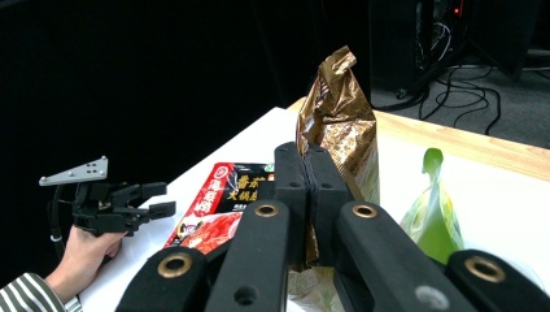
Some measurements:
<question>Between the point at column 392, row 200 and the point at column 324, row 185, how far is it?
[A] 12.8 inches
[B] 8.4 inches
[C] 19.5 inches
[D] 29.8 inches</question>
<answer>A</answer>
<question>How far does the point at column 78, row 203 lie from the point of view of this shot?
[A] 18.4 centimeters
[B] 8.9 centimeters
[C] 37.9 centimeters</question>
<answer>C</answer>
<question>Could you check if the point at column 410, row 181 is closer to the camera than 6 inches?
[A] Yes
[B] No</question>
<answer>B</answer>
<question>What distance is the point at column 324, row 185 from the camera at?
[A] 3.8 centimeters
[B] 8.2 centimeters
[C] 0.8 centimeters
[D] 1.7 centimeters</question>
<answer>B</answer>
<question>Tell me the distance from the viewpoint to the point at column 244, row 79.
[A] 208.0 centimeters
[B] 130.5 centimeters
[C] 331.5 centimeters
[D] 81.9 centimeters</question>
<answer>B</answer>
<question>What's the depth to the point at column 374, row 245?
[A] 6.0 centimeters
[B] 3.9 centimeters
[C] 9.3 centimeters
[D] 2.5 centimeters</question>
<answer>A</answer>
